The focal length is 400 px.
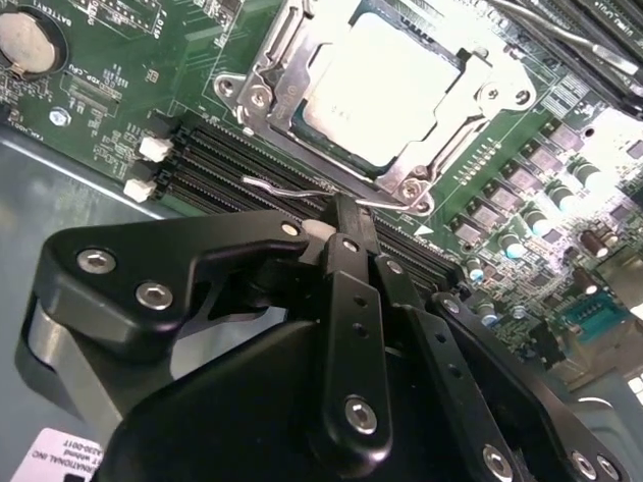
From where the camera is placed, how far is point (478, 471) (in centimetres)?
6.3

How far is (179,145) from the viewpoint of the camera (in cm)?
15.6

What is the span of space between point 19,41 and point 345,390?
164 millimetres

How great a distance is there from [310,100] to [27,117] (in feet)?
0.387

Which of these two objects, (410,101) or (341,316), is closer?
(341,316)

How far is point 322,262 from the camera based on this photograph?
0.114 metres

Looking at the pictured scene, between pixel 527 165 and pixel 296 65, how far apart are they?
10.2cm

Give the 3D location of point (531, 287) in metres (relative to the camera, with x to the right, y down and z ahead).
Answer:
(0.107, 0.024, 0.205)

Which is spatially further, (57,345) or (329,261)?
(329,261)

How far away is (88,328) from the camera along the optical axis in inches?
2.63

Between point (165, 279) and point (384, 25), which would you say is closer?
point (165, 279)

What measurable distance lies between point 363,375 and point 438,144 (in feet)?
0.368

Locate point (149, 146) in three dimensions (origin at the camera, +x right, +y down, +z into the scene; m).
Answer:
(-0.064, -0.035, 0.148)

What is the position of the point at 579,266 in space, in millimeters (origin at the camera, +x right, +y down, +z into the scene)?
(126, 12, 196)

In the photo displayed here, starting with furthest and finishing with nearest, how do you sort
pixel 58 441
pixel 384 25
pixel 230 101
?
pixel 230 101 > pixel 384 25 > pixel 58 441

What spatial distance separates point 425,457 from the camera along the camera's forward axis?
6.9cm

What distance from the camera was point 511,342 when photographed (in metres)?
0.230

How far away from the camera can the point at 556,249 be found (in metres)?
0.190

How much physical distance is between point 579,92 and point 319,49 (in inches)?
3.85

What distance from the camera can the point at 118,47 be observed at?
0.479 ft

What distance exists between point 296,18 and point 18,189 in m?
0.133

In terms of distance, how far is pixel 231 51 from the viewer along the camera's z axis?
0.146 m

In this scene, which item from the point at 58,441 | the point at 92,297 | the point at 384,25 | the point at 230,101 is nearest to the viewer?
the point at 92,297
